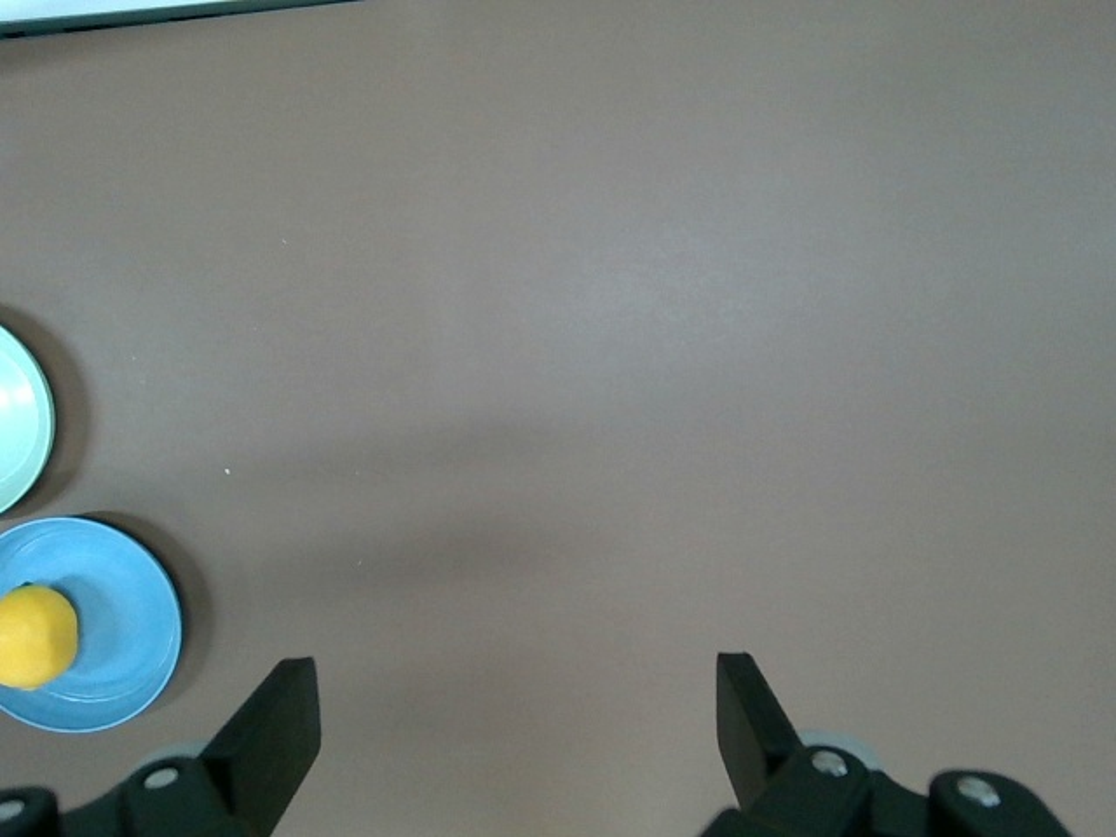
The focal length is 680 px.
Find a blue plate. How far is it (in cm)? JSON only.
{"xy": [114, 583], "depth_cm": 60.7}
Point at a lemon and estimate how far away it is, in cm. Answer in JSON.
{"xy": [37, 614], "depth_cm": 56.4}
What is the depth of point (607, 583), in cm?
61.5
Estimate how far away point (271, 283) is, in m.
0.59
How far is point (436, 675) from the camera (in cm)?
62.6
